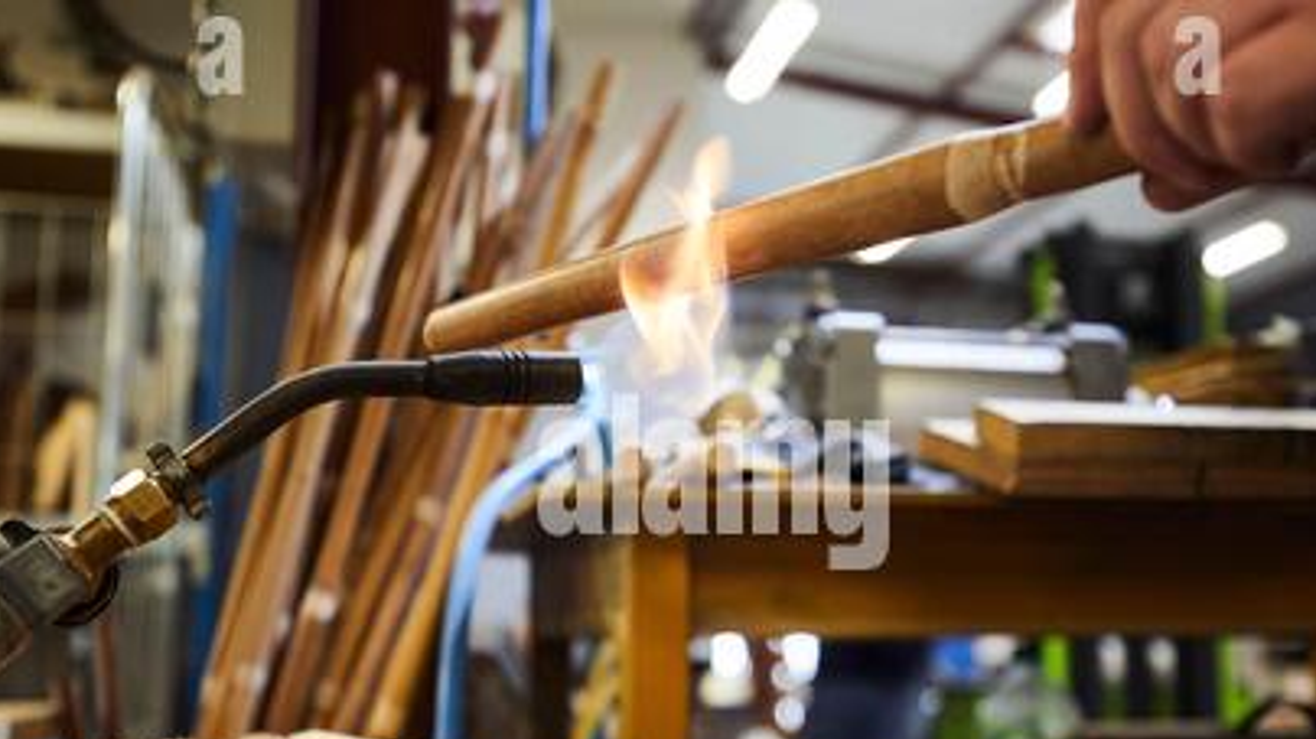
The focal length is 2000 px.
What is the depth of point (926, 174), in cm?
86.6
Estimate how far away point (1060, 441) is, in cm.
129.2
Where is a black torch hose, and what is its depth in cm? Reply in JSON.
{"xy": [389, 382], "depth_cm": 91.6}
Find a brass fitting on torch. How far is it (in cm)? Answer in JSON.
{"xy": [131, 515], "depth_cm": 89.6}
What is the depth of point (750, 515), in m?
1.304
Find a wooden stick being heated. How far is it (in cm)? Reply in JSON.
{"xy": [802, 226], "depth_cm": 89.4}
